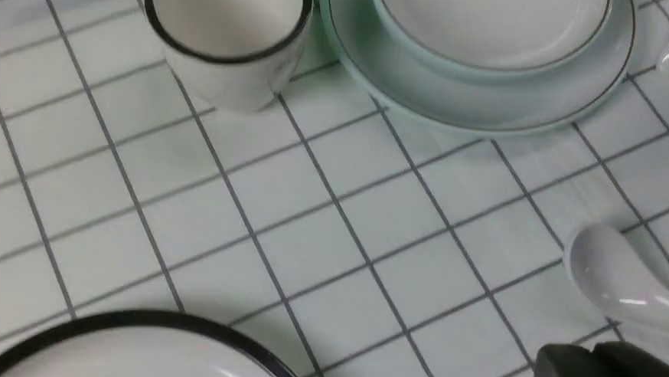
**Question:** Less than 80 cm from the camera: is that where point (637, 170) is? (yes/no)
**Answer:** yes

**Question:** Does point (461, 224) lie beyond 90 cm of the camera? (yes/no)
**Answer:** no

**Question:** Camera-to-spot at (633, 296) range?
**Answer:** approx. 34.7 cm

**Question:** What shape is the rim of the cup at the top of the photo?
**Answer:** Round

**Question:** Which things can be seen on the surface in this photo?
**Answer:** There is a black-rimmed cup, a bowl on a pale green plate, a white spoon-like utensil, and part of a round white dish with a black rim, all on a grid-patterned surface.

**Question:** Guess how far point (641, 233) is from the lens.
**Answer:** approx. 37.1 cm

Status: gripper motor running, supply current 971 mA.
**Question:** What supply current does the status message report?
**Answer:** The status message reports a supply current of 971 mA.

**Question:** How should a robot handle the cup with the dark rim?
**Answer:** Grip it gently but firmly around its sides and keep it upright, as it may be breakable.

